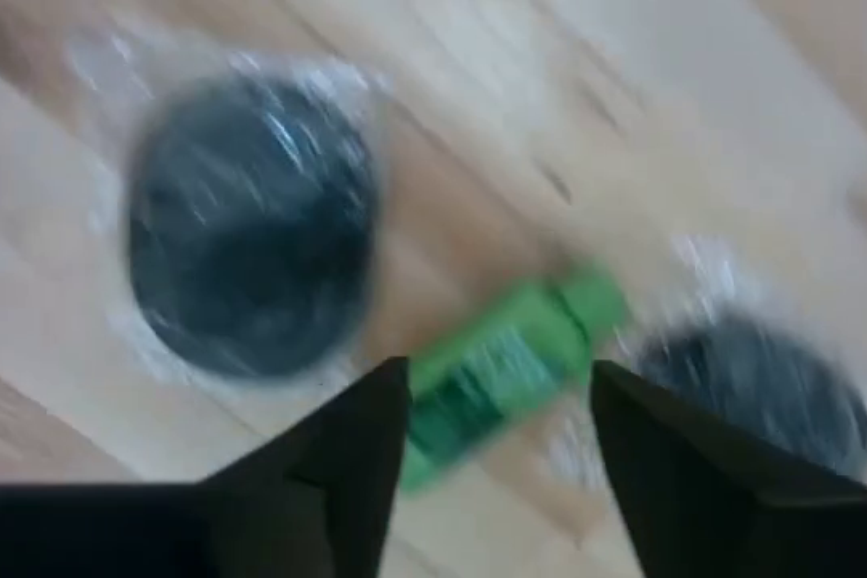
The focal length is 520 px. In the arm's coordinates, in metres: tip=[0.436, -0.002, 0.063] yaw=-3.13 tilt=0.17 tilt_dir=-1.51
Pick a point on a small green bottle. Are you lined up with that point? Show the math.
Small green bottle: pixel (495, 370)
Where the gripper would land: (488, 324)
Error right in the image: about 0.003 m
Error up in the image: about -0.013 m
Image right, in the arm's axes = (cos(yaw), sin(yaw)) = (cos(-3.13), sin(-3.13)) = (-1.000, -0.012)
Image up, in the arm's axes = (-sin(yaw), cos(yaw)) = (0.012, -1.000)
Move = error right * image right + error up * image up = 0.003 * (-1.000, -0.012) + (-0.013) * (0.012, -1.000) = (-0.003, 0.013) m
Target = tip + move = (0.436, -0.002) + (-0.003, 0.013) = (0.433, 0.011) m
Distance to move = sqrt((-0.003)^2 + 0.013^2) = 0.013 m
Lined up (within 0.02 m)? 0.013 < 0.02, so yes
